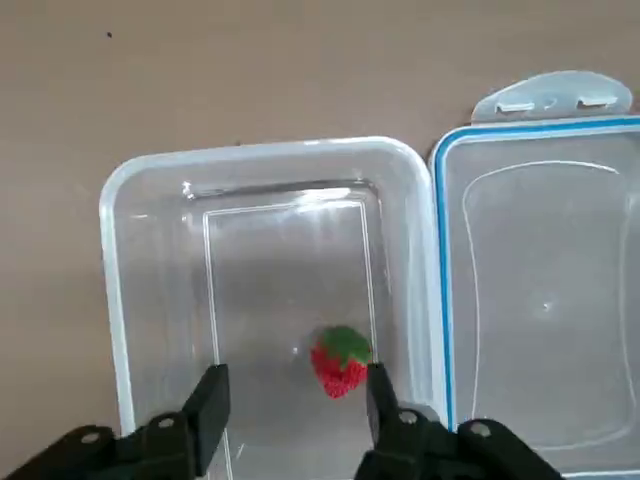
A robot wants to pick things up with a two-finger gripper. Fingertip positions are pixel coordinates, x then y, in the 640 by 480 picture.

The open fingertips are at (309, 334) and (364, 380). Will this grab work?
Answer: Yes

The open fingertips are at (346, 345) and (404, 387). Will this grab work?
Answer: No

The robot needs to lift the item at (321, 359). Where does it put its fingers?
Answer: [[302, 336], [371, 386]]

